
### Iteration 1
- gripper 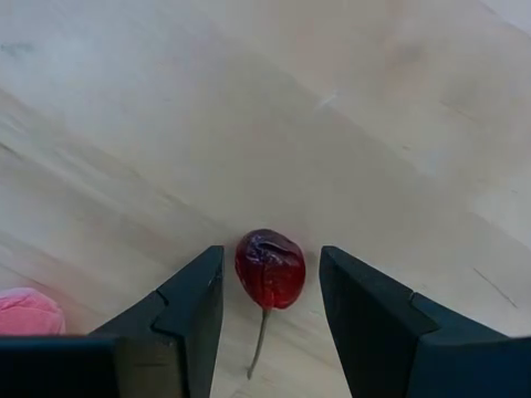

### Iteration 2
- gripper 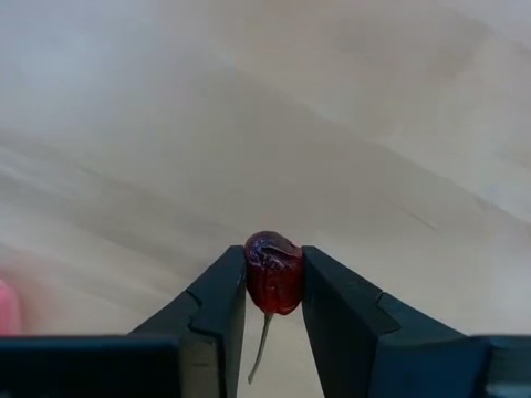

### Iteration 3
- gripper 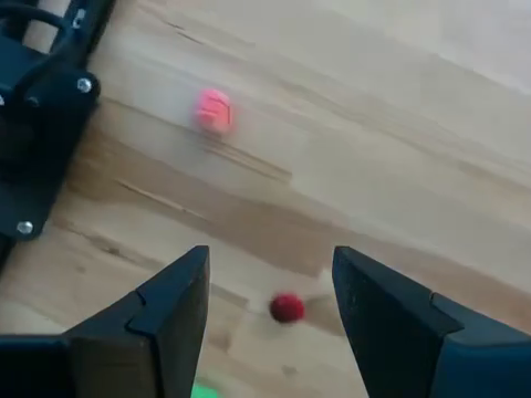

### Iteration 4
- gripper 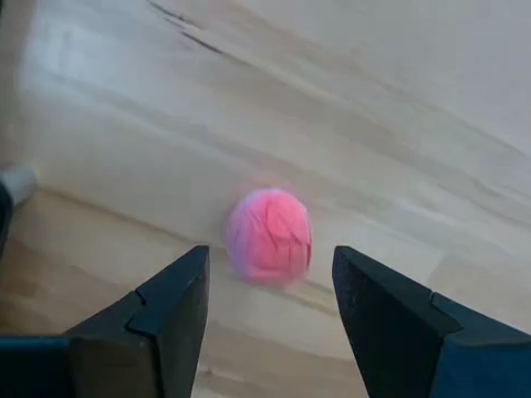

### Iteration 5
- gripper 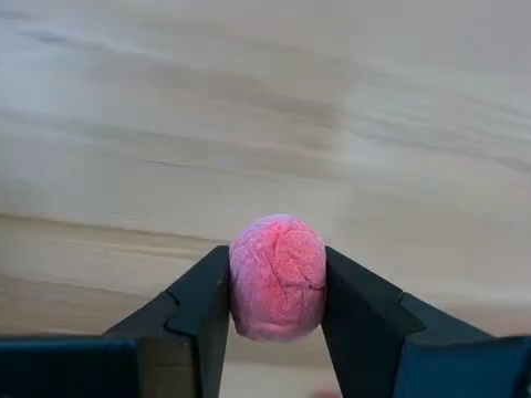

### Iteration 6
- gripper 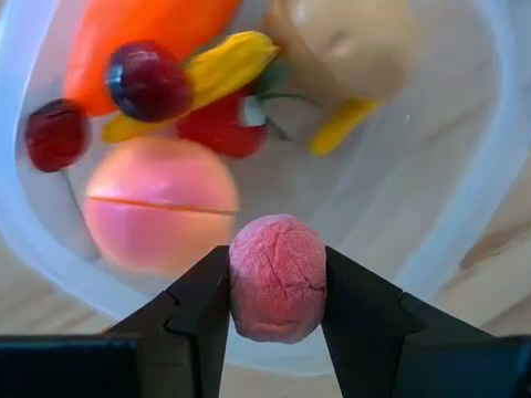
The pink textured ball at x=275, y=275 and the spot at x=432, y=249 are 161 mm apart.
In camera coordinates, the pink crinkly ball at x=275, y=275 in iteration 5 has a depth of 87 mm.
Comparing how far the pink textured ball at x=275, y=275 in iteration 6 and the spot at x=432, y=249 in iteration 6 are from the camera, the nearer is the pink textured ball at x=275, y=275 in iteration 6.
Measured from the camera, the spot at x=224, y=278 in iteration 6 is 84 mm away.
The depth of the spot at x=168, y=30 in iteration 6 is 113 mm.
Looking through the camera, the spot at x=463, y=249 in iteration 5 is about 188 mm away.
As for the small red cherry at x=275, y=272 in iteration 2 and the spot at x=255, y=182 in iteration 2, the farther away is the spot at x=255, y=182 in iteration 2.
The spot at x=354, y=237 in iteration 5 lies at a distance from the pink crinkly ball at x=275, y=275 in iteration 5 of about 97 mm.
